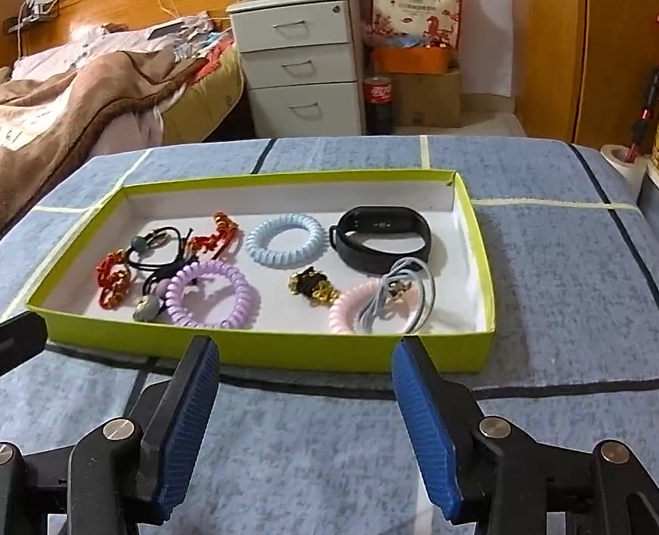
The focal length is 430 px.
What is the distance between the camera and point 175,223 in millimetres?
335

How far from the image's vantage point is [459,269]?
259 mm

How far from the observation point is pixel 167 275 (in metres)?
0.267

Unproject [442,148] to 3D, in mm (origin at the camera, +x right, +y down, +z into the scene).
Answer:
(106, -109, 375)

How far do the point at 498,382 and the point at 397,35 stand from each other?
1523 millimetres

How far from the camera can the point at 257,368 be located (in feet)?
0.718

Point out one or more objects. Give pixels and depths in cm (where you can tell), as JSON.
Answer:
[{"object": "green-rimmed tray", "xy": [265, 350], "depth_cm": 20.5}, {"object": "blue coil band", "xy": [287, 240]}, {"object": "purple coil band", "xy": [211, 293]}, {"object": "black wristband", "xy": [379, 233], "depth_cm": 29.0}]

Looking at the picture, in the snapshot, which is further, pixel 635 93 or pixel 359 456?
pixel 635 93

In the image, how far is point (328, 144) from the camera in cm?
40.5

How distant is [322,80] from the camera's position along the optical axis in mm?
1292

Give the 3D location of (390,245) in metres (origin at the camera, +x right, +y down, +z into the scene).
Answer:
(0.041, -0.014, 0.283)

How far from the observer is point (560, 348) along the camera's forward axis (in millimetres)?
204

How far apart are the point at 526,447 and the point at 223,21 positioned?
1802 mm

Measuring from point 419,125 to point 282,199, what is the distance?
55.51 inches

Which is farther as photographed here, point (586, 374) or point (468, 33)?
point (468, 33)

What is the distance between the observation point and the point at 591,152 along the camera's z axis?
356mm

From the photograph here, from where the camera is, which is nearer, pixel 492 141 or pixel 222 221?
pixel 222 221

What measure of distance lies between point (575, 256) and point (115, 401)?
298mm
